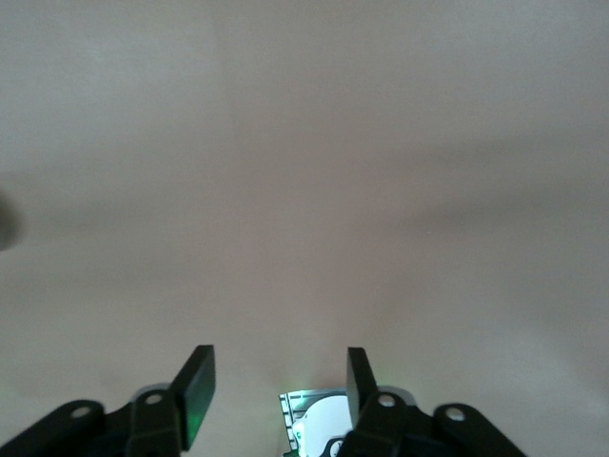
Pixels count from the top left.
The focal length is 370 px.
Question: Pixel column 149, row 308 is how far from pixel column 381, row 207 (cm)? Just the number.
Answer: 43

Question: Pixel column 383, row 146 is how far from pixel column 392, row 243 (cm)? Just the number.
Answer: 16

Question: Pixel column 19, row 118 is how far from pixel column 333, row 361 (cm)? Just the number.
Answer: 64

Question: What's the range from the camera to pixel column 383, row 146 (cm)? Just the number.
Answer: 54

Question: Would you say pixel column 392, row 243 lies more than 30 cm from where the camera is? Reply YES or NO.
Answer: YES

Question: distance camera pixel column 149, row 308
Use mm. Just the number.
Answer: 643

